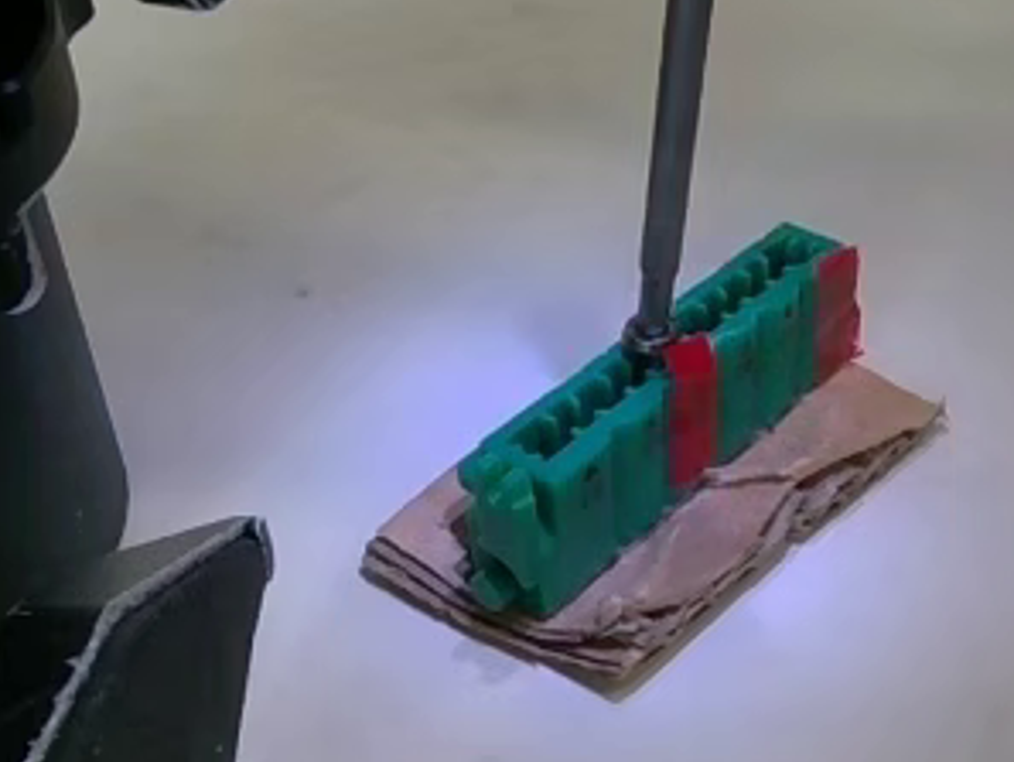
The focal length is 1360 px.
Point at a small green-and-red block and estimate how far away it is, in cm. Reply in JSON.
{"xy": [609, 449], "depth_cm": 11.3}
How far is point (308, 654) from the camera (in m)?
0.11
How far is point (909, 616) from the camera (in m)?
0.12
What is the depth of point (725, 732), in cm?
11.0
